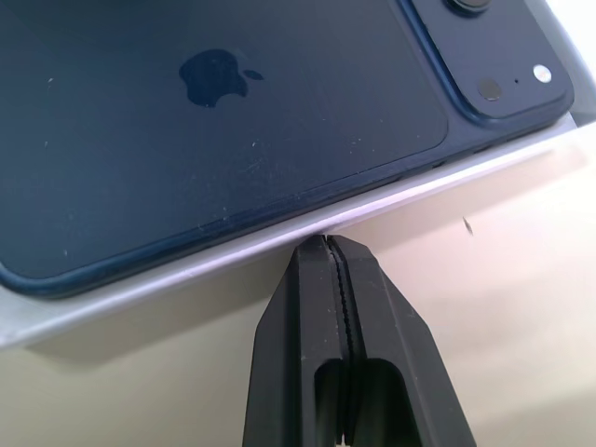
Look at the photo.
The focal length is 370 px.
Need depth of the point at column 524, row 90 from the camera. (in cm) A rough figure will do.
about 10 cm

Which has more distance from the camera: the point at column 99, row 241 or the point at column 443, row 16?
the point at column 443, row 16

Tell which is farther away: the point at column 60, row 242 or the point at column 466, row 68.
the point at column 466, row 68

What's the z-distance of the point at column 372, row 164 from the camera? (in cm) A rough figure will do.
about 9 cm

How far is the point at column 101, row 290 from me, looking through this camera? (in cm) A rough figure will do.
about 8 cm

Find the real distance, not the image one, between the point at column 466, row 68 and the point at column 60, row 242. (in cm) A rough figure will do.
about 11 cm

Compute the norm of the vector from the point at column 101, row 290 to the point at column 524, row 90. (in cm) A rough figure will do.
about 12 cm

